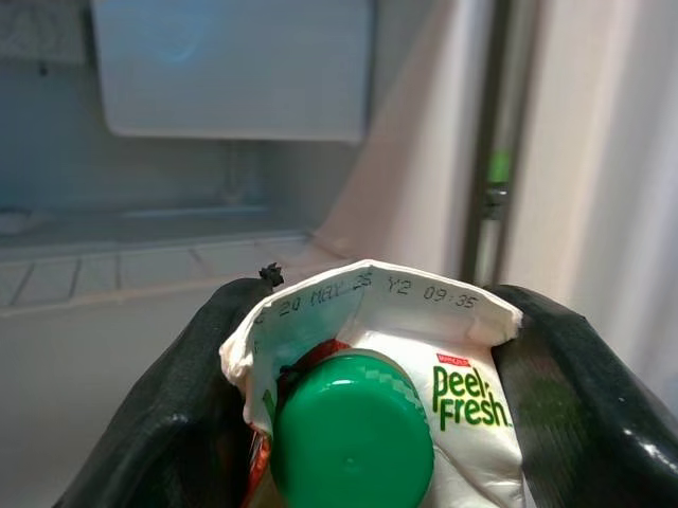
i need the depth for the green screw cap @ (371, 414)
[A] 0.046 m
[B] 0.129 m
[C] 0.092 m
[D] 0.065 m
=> D
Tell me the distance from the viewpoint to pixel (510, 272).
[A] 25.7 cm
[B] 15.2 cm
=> A
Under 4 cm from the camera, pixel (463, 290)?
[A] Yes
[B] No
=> B
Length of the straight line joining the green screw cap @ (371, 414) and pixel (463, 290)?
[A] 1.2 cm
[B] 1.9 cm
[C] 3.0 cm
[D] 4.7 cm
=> C
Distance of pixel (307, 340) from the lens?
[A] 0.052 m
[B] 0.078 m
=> B
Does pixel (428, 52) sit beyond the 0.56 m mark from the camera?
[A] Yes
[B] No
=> B
